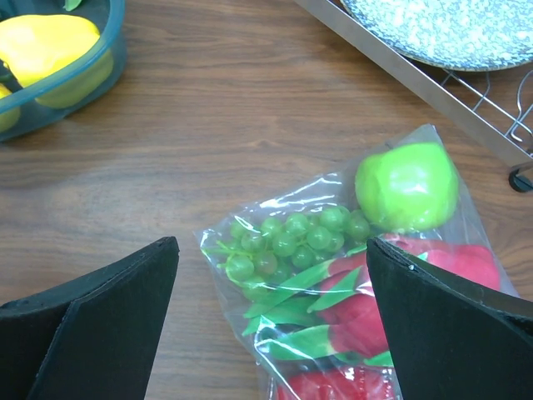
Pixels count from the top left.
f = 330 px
left or right from the fingertips to the green apple - Right.
the green apple forward distance from tips along the gripper's axis - 0.08 m.
